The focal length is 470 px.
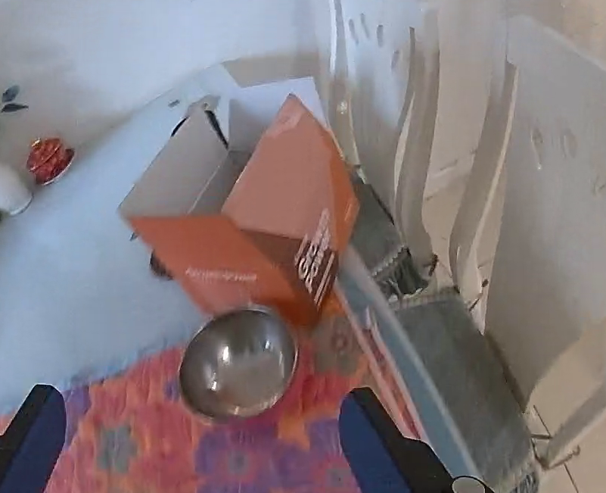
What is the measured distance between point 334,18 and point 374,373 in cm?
65.2

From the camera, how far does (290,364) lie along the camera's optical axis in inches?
15.50

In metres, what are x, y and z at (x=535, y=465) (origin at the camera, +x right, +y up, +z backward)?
(0.318, -0.269, -0.507)

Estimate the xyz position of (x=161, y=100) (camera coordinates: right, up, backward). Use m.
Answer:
(-0.285, 0.310, -0.913)

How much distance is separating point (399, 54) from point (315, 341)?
0.44 meters

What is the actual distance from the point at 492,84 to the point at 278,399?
0.41 meters

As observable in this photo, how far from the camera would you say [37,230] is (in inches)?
30.23

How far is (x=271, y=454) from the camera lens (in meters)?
0.36

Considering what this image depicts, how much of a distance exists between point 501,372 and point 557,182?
0.30 m

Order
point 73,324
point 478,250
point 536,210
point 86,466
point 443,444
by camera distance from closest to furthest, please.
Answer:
point 443,444, point 86,466, point 536,210, point 73,324, point 478,250

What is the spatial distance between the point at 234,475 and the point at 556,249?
1.301 ft

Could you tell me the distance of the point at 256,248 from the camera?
36.9cm

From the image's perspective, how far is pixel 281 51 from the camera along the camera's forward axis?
94.9 cm

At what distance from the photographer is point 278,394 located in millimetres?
381

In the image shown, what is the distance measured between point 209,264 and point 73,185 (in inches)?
22.90

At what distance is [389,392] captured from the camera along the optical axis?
37.8 cm

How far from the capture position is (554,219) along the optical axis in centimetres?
44.8

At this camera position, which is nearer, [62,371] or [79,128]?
[62,371]

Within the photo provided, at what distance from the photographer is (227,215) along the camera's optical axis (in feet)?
1.15

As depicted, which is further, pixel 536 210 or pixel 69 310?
pixel 69 310

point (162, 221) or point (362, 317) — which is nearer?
point (162, 221)

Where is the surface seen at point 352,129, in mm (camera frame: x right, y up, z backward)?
(104, 230, -904)

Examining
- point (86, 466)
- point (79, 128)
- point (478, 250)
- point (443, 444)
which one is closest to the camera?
point (443, 444)
